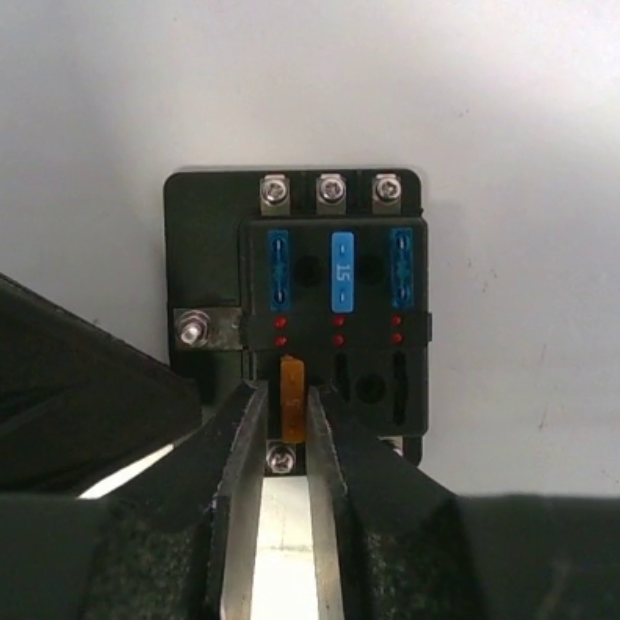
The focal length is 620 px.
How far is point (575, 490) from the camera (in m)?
0.184
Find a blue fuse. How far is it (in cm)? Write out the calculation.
Pixel: (343, 240)
Endpoints: (342, 232), (342, 312)
Size in pixels = 312 - 232 = 80 px
True size ~ 2.0 cm
Depth = focal length * true size / size in pixels = 620 * 2.0 / 80 = 15.5 cm
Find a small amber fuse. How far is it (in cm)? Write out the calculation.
Pixel: (290, 371)
Endpoints: (292, 357), (292, 442)
Size in pixels = 442 - 357 = 85 px
True size ~ 2.1 cm
Depth = focal length * true size / size in pixels = 620 * 2.1 / 85 = 15.3 cm
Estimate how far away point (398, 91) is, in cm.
17.2
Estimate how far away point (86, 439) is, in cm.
13.5
